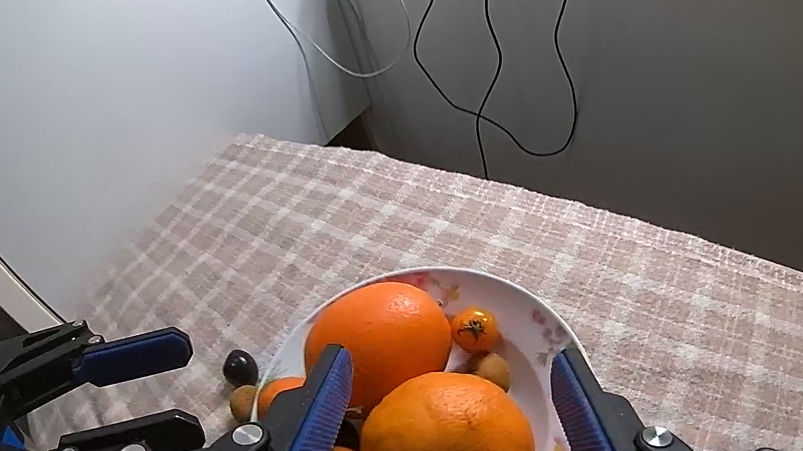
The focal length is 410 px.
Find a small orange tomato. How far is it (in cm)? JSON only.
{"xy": [474, 330], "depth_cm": 19.4}
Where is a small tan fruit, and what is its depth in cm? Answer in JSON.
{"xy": [243, 401], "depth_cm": 21.3}
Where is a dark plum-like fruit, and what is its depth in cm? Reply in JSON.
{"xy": [241, 364], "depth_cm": 23.7}
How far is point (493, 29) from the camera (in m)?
0.479
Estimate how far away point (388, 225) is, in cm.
31.8
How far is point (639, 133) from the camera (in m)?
0.498
